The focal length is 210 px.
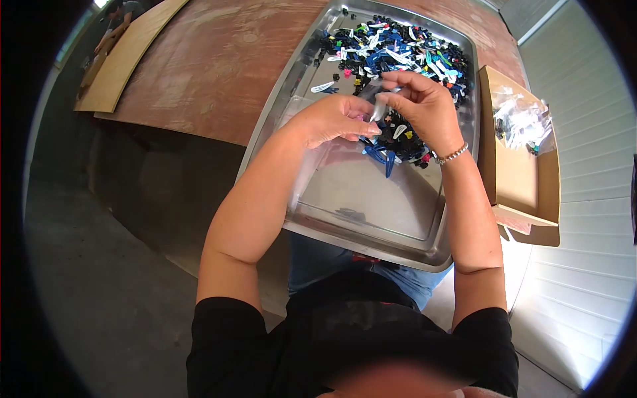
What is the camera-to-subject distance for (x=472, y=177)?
0.709 feet

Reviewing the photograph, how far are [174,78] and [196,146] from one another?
2.635 feet

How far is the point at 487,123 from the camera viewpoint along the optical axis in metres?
0.30

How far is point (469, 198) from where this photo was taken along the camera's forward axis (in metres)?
0.22

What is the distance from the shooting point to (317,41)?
357 millimetres

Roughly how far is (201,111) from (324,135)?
1.079 feet

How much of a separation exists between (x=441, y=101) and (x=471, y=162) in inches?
3.41

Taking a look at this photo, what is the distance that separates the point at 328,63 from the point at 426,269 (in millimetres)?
437

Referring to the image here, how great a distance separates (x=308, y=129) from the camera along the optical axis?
0.25 metres

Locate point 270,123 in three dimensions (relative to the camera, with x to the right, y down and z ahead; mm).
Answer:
(-115, -135, 331)

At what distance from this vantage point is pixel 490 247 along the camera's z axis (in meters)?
0.23

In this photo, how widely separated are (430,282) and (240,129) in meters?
0.57

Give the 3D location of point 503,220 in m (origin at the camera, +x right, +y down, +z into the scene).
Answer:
(0.376, 0.048, 0.344)

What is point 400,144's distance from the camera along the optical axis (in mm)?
337

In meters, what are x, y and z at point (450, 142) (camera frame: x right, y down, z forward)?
(0.139, -0.068, 0.212)

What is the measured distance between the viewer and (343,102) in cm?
26.4

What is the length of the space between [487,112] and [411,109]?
231mm

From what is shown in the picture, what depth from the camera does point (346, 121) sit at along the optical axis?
0.854ft
